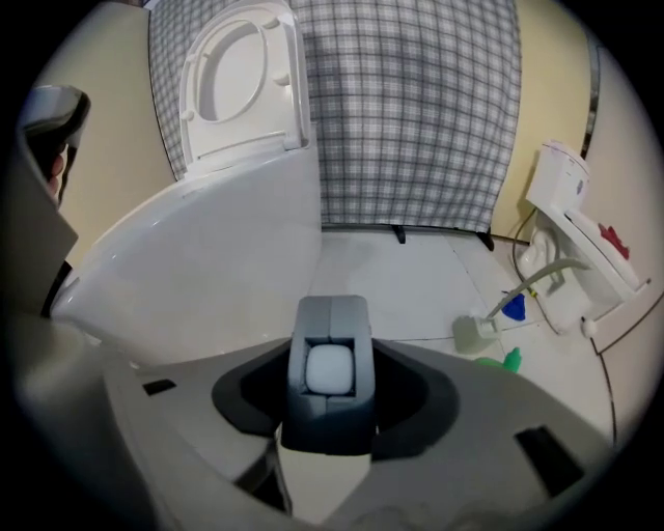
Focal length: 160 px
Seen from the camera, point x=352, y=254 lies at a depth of 26.9 inches.
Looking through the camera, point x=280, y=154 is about 11.3 inches away.
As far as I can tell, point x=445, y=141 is 17.5 inches from the camera.
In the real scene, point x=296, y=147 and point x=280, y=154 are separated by 1.6 inches, point to point.
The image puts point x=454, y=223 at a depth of 27.1 inches.
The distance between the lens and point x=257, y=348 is 2.8 inches.
